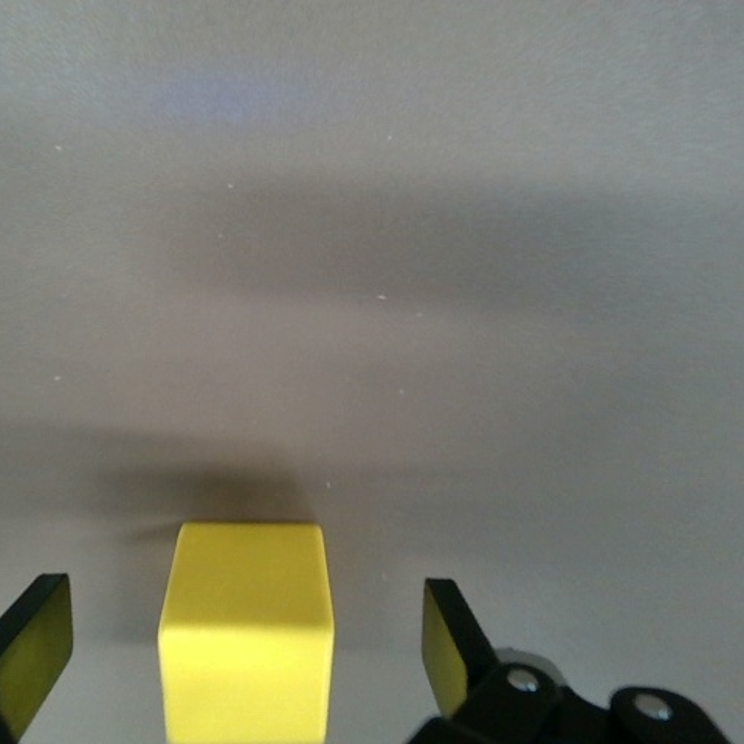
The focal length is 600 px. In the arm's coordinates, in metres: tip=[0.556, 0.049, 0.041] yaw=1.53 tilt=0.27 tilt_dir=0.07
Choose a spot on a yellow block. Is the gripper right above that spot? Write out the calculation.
Yellow block: pixel (247, 634)
Going straight down, the gripper lands at: (254, 497)
Offset right in the image: about -0.002 m
Offset up in the image: about -0.014 m
Image right, in the arm's axes = (cos(yaw), sin(yaw)) = (cos(1.53), sin(1.53)) = (0.041, 0.999)
Image up, in the arm's axes = (-sin(yaw), cos(yaw)) = (-0.999, 0.041)
Move = offset right * image right + offset up * image up = -0.002 * (0.041, 0.999) + (-0.014) * (-0.999, 0.041) = (0.014, -0.003) m
Goal = tip + move = (0.556, 0.049) + (0.014, -0.003) = (0.570, 0.046) m
Distance to move = sqrt(0.014^2 + (-0.003)^2) = 0.014 m
Lined up (within 0.02 m)? 0.014 < 0.02, so yes
